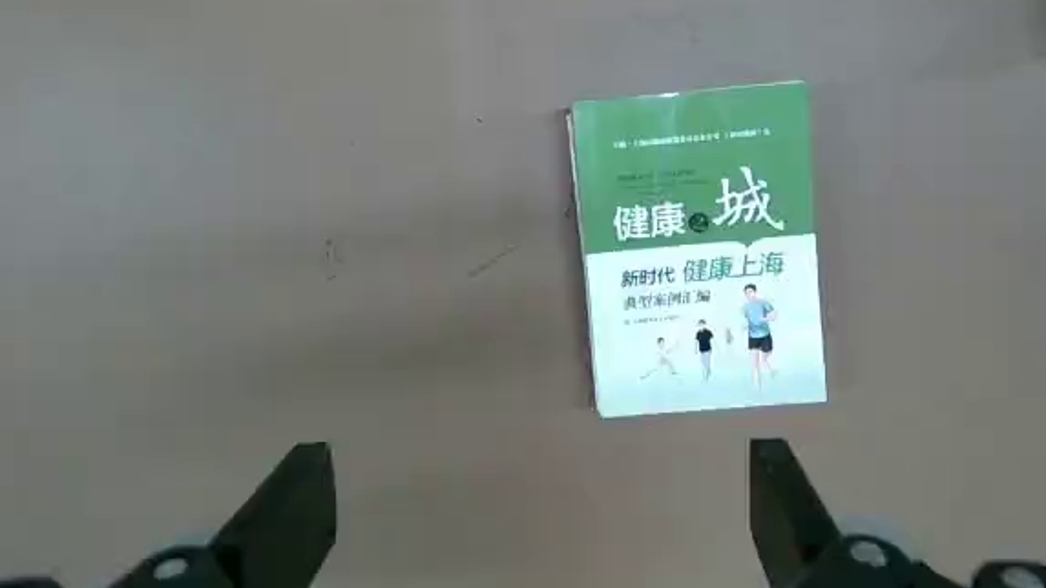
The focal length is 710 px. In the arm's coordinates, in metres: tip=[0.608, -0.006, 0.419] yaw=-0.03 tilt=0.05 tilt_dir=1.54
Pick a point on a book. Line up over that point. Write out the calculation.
Book: at (696, 210)
Going straight down, the gripper lands at: (577, 230)
Error right in the picture ≈ 0.088 m
Error up in the picture ≈ 0.019 m
Picture right, in the arm's axes = (cos(yaw), sin(yaw)) = (cos(-0.03), sin(-0.03)) = (1.000, -0.030)
Picture up, in the arm's axes = (-sin(yaw), cos(yaw)) = (0.030, 1.000)
Move = error right × picture right + error up × picture up = 0.088 × (1.000, -0.030) + 0.019 × (0.030, 1.000) = (0.089, 0.016) m
New position = tip + move = (0.608, -0.006) + (0.089, 0.016) = (0.697, 0.010) m
Length of the move = √(0.089² + 0.016²) = 0.090 m
Already lined up (within 0.02 m)? 0.090 ≥ 0.02, so no
